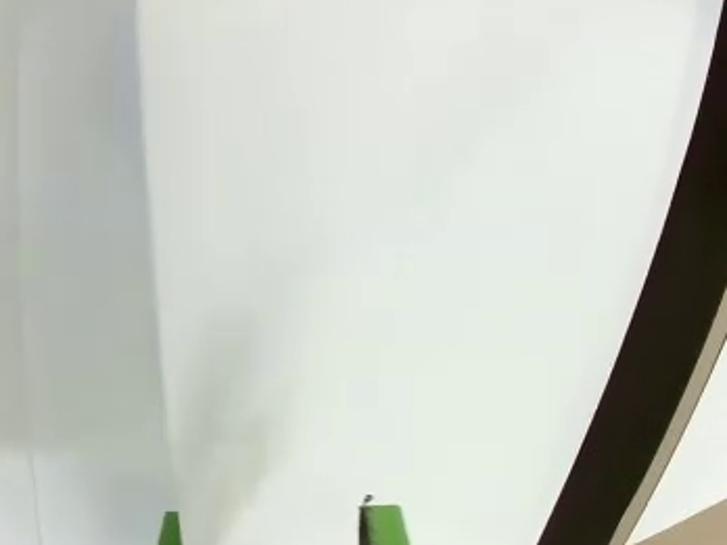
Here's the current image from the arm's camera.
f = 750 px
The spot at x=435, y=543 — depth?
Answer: 28.0 cm
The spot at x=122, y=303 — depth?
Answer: 16.5 cm
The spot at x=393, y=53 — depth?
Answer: 17.4 cm
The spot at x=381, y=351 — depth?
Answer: 21.6 cm
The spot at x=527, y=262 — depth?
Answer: 23.1 cm
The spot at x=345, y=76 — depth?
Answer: 17.0 cm
